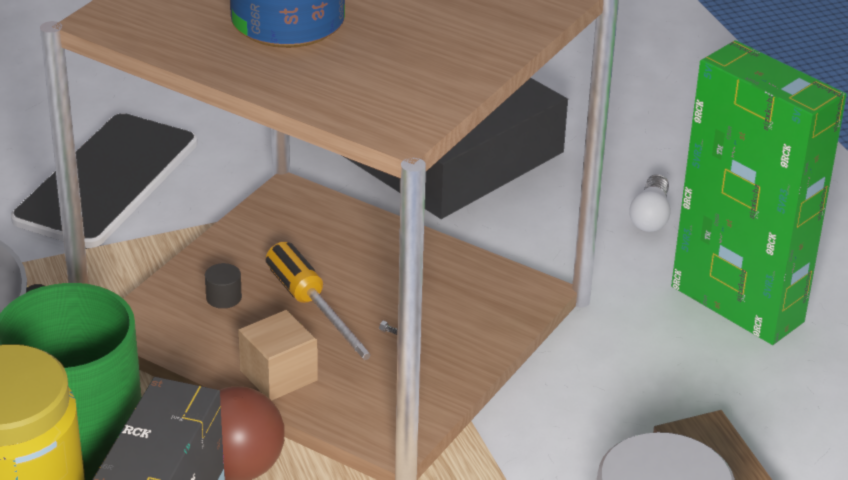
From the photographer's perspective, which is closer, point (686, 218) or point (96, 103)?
point (686, 218)

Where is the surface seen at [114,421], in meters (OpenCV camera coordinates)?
(-0.176, 0.103, 1.107)

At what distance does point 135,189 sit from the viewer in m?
1.390

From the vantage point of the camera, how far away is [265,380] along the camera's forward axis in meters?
1.197

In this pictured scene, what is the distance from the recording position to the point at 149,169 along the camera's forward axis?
4.625ft

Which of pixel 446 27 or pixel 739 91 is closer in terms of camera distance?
pixel 446 27

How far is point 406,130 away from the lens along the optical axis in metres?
1.041

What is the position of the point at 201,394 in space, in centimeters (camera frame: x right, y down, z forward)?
(-12.3, 8.5, 107.3)

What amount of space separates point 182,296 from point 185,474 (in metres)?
0.259

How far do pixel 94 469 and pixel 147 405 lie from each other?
0.078 metres

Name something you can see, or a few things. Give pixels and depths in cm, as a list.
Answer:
- screwdriver (307, 286): 126.9 cm
- cylinder (223, 285): 126.4 cm

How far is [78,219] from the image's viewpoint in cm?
119.5

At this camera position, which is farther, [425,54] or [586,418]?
[586,418]

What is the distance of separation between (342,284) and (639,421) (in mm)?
223

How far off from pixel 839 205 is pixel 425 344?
13.82 inches

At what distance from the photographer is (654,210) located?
1.358 meters

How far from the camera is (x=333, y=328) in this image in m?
1.262

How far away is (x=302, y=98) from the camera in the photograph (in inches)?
41.87
